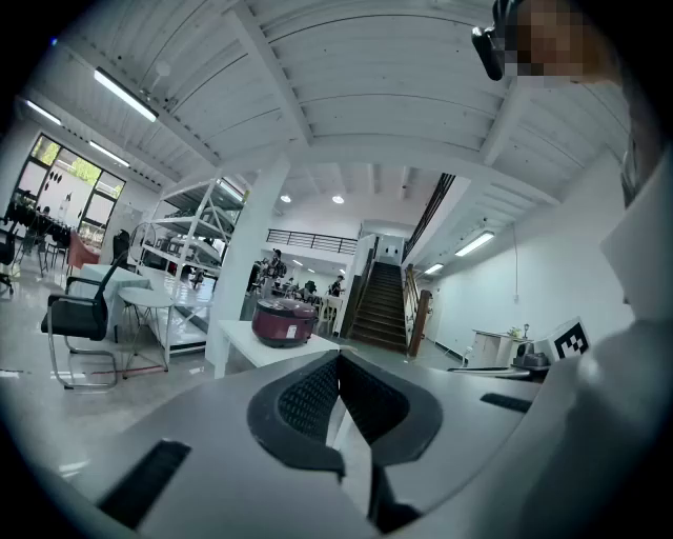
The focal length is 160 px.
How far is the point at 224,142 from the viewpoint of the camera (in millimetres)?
1807

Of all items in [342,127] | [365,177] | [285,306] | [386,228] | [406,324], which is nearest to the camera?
[285,306]

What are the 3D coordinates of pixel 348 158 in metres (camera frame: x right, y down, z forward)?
(0.152, -1.361, 1.651)

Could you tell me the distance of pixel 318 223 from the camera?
26.556 ft

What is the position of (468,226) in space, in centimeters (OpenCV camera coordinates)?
(252.8, -87.3, 245.2)

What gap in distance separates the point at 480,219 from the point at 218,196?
3.972 meters

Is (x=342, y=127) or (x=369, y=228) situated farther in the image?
(x=369, y=228)

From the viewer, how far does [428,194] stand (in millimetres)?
6339

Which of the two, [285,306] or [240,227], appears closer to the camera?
[285,306]

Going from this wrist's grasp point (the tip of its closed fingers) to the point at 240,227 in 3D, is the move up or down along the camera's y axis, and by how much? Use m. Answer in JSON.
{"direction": "up", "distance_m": 0.555}

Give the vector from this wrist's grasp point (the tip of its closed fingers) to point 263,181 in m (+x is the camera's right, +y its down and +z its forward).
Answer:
(-0.879, -1.150, 1.554)

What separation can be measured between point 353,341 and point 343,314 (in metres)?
0.580

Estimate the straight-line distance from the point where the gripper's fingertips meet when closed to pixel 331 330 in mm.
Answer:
3514

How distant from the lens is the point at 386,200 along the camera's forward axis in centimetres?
748.5

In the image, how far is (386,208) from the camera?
742.9 cm

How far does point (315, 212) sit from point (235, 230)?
23.599 ft

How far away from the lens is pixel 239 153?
2.047 metres

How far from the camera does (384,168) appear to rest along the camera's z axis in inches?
229.03

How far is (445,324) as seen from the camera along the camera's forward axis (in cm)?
384.0

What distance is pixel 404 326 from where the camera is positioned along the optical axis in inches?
134.84

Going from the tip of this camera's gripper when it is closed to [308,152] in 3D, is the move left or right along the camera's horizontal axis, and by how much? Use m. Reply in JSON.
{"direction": "left", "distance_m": 0.344}

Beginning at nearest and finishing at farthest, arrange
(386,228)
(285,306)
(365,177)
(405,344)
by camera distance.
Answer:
(285,306), (405,344), (365,177), (386,228)

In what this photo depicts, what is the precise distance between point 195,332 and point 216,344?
55.8 cm

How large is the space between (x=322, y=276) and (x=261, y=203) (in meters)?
7.355

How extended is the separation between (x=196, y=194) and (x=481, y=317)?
198.38 inches

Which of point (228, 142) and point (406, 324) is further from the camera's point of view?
point (406, 324)

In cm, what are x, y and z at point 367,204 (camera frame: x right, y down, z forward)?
(162.7, -349.1, 771.1)
